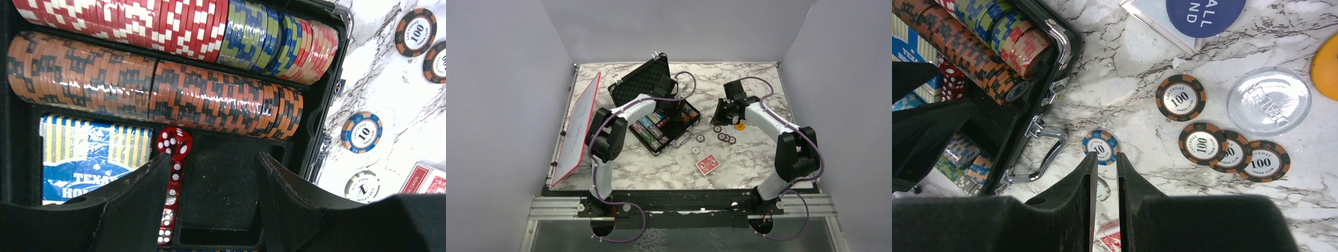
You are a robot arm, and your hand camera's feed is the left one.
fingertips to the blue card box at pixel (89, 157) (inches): 3.2
